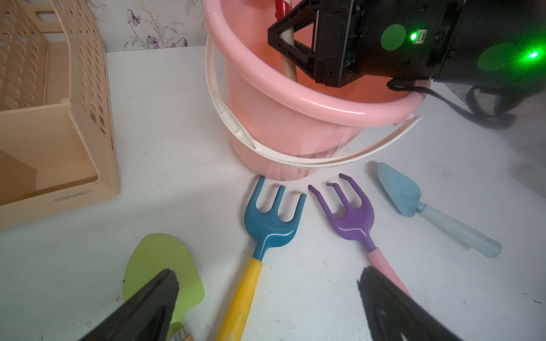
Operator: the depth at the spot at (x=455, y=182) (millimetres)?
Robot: Somewhere near 373 millimetres.
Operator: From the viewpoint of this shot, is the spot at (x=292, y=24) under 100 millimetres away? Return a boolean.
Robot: False
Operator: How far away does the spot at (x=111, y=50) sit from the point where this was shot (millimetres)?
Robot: Depth: 382 millimetres.
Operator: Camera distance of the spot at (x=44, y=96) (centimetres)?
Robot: It's 28.5 centimetres away.
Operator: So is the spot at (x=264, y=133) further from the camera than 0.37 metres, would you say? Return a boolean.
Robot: False
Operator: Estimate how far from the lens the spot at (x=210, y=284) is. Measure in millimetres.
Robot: Looks like 222 millimetres.
